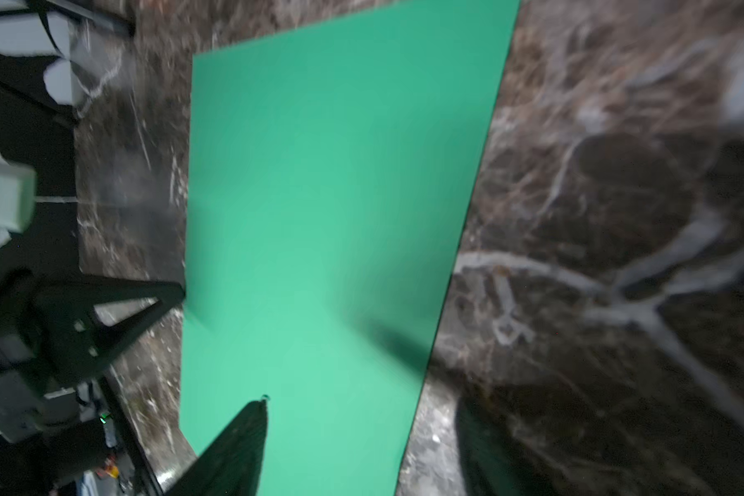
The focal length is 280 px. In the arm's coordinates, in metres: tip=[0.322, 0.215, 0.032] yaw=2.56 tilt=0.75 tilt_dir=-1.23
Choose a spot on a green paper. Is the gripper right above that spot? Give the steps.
Green paper: pixel (342, 112)
Spot straight below the gripper: (389, 386)
Error right in the image ≈ -0.022 m
Error up in the image ≈ 0.106 m
Image right, in the arm's axes = (cos(yaw), sin(yaw)) = (cos(2.56), sin(2.56)) = (-0.836, 0.549)
Image up, in the arm's axes = (-sin(yaw), cos(yaw)) = (-0.549, -0.836)
Move = error right × image right + error up × image up = -0.022 × (-0.836, 0.549) + 0.106 × (-0.549, -0.836) = (-0.040, -0.101) m
Goal = tip + move = (0.322, 0.215) + (-0.040, -0.101) = (0.282, 0.114) m
Length of the move = √((-0.040)² + (-0.101)²) = 0.109 m
Lined up (within 0.02 m)? 0.109 ≥ 0.02, so no
